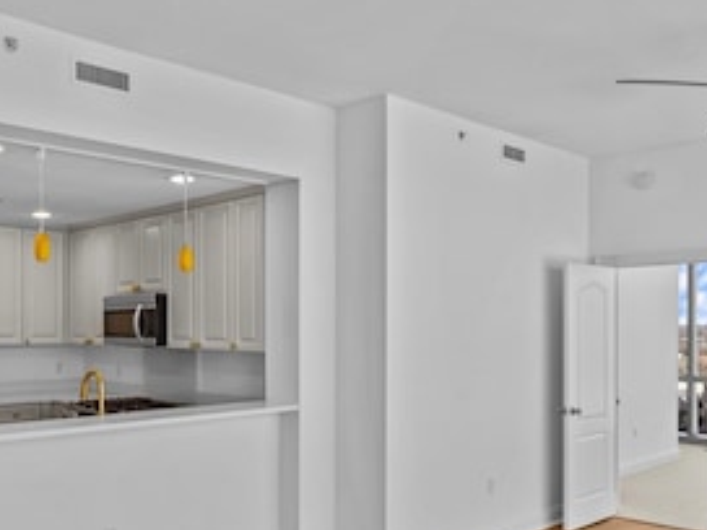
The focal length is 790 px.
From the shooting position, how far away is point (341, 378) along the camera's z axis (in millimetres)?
4937

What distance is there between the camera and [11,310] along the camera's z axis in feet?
24.3

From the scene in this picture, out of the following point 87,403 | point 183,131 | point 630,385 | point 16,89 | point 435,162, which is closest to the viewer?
point 16,89

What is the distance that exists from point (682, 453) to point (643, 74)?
629cm

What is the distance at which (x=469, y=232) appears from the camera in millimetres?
5446

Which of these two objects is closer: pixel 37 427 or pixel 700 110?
pixel 37 427

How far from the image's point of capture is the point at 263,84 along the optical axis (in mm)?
4534

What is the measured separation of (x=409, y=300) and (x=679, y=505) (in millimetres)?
3623

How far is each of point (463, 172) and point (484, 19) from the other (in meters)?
1.76

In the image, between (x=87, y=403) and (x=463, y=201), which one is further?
(x=87, y=403)

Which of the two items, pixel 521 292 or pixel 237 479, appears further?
pixel 521 292

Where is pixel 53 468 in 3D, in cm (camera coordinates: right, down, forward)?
(-149, 101, 368)

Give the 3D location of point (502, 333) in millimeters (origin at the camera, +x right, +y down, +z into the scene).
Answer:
(1030, 509, 5739)

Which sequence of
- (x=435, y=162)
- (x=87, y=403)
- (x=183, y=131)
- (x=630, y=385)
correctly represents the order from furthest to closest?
(x=630, y=385) > (x=87, y=403) > (x=435, y=162) > (x=183, y=131)

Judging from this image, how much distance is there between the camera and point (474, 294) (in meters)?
5.47

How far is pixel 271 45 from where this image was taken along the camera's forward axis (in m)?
3.94

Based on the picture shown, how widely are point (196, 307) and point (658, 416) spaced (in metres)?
5.53

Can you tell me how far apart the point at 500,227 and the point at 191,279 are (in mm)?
2431

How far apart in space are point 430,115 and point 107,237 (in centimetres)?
368

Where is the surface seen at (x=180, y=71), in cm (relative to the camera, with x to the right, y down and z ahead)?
(-93, -101, 417)

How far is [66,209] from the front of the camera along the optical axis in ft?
22.3

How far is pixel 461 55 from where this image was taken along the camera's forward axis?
4.21m

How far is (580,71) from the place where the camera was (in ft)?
14.7
